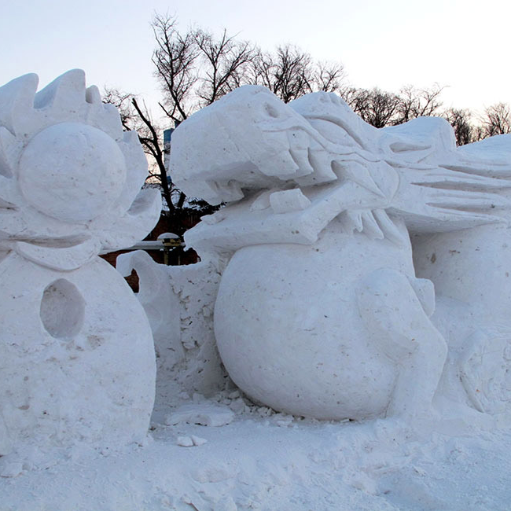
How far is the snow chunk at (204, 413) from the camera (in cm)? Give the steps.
Opposite edges: (165, 416), (234, 418)
Physical size ≈ 28.1 cm
Apparent size = √((234 - 165)² + (418 - 416)²) = 69 px
Focal length ≈ 640 px
Distance = focal length · physical size / apparent size = 640 · 28.1 / 69 = 260.6 cm
